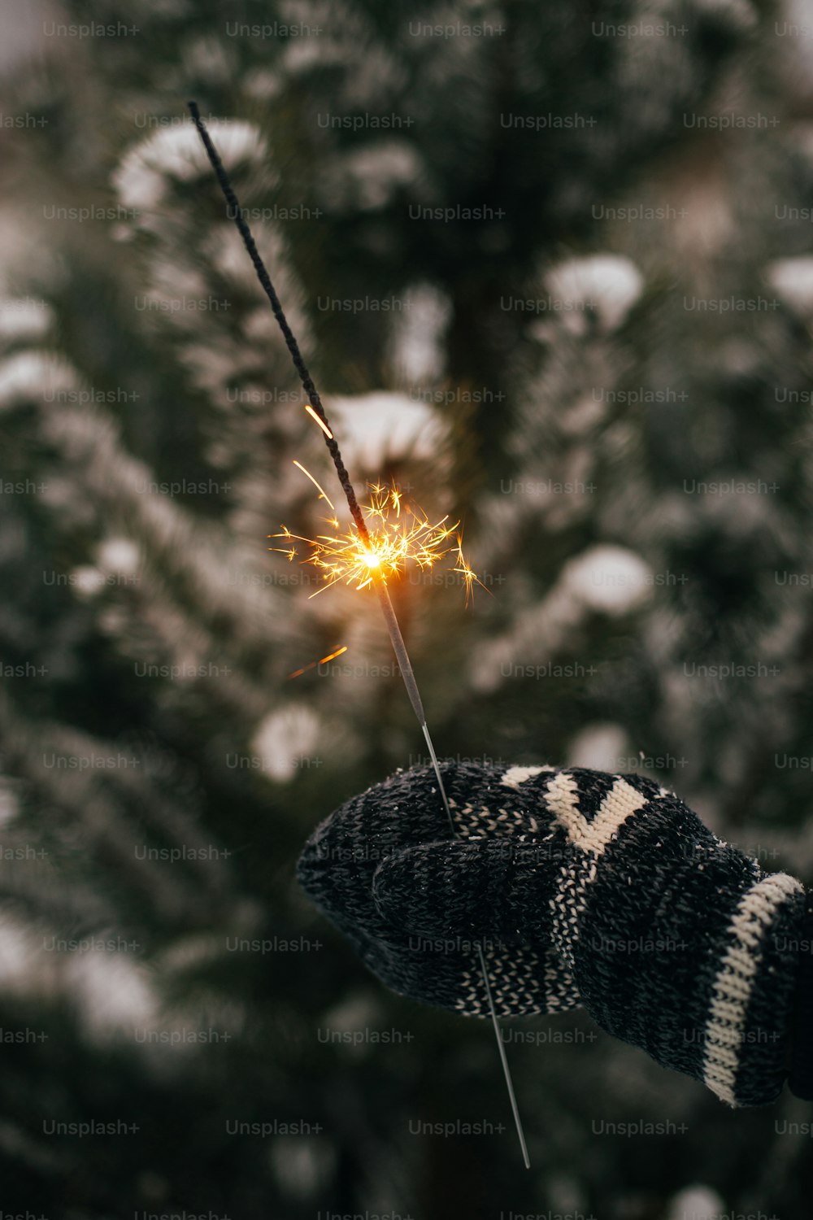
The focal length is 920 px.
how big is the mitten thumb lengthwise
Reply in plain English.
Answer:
About 5.8 cm, I think.
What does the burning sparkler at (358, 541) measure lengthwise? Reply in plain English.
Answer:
Best guess, 40.4 cm.
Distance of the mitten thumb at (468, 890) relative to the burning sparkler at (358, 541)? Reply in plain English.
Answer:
Roughly 12.2 cm.
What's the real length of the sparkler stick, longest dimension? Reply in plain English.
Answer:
Maybe 32.4 cm.
